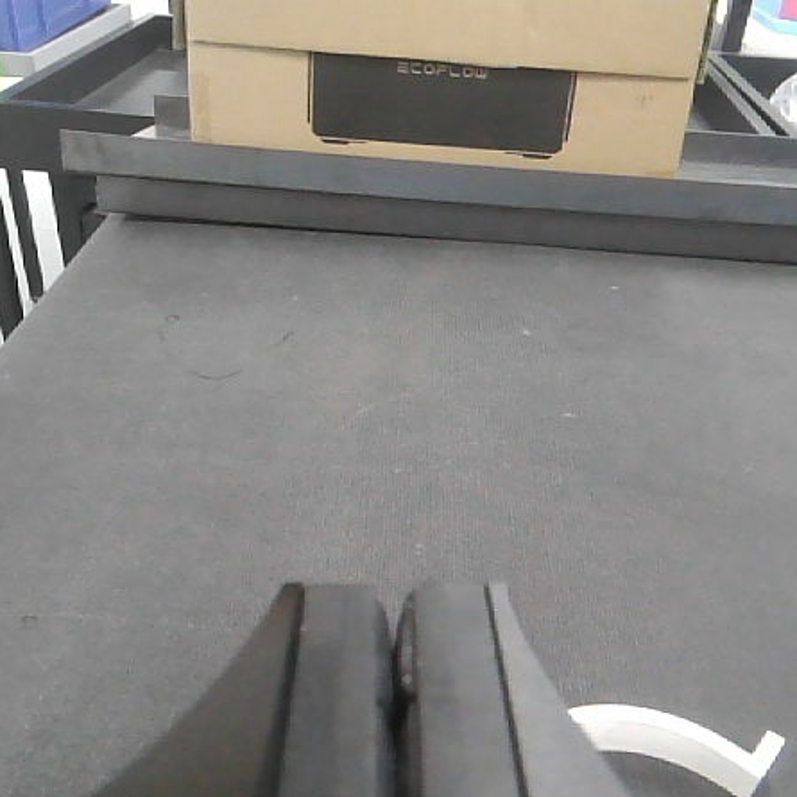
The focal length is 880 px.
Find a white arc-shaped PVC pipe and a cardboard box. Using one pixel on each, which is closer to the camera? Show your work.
White arc-shaped PVC pipe: pixel (651, 733), depth ≈ 39.8 cm
Cardboard box: pixel (312, 76), depth ≈ 83.1 cm
Compare the depths: 39.8 < 83.1
Answer: white arc-shaped PVC pipe
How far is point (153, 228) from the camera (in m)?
0.883
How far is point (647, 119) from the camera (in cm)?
83.6
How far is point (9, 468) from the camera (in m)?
0.563
